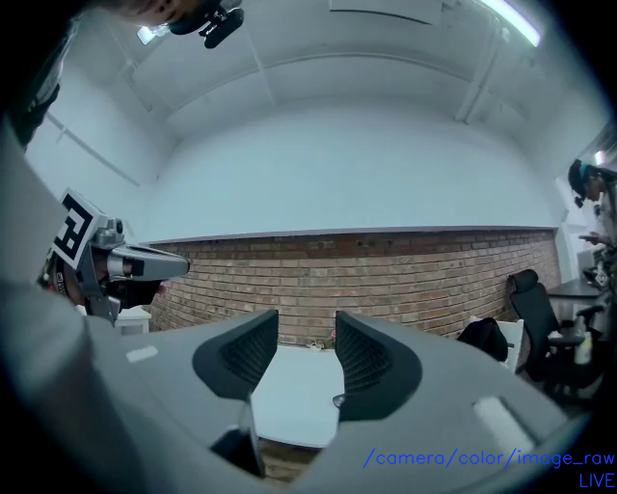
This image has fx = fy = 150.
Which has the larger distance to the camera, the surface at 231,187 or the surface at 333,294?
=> The surface at 231,187
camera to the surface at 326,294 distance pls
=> About 82.5 cm
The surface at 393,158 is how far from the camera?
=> About 85.7 cm
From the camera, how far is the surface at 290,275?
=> About 89.1 cm
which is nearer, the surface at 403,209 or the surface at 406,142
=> The surface at 403,209
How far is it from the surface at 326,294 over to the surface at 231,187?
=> About 100.8 cm
